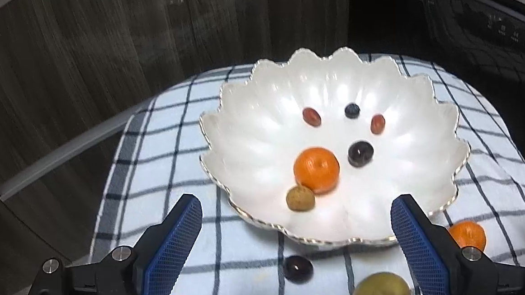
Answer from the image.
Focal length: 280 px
Prompt: For reaching the white scalloped bowl @ x=257, y=132, does the speckled tan oval fruit @ x=300, y=198 go up or down in the picture?
Response: Up

Prompt: Which 3D move takes the white scalloped bowl @ x=257, y=132 to the tangerine @ x=315, y=165, stated as camera left/right, up/down and forward/back distances?
Response: Right: 6.7 cm / down: 3.0 cm / back: 7.5 cm

